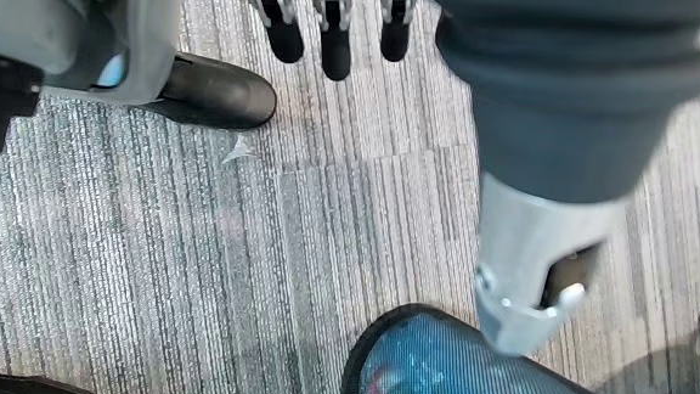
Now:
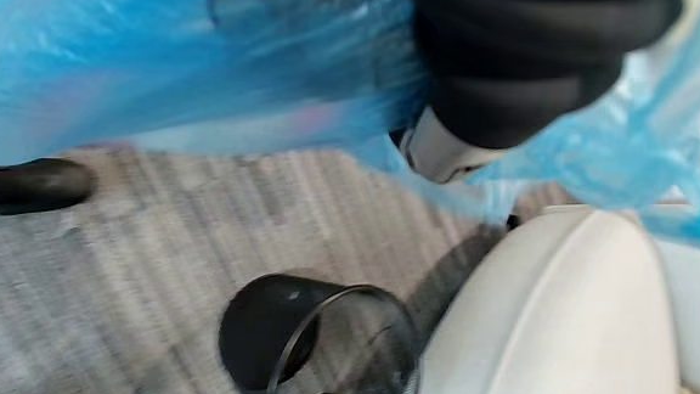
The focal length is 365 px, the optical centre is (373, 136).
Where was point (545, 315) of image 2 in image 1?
out of view
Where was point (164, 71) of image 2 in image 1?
out of view
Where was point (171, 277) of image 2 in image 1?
[318, 262]
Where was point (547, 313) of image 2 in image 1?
out of view
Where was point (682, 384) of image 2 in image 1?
out of view
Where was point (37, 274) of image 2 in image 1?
[183, 202]
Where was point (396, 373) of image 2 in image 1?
out of view
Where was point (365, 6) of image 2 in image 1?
out of view
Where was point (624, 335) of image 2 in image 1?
out of view
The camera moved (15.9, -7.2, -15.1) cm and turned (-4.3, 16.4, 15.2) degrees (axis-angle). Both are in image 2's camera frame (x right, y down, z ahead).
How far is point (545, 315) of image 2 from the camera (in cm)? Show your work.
Same point in image 1: out of view, so can't triangulate
Estimated depth ~ 55.2 cm
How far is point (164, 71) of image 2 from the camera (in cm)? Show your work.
Same point in image 1: out of view, so can't triangulate
Estimated depth ~ 7.6 cm
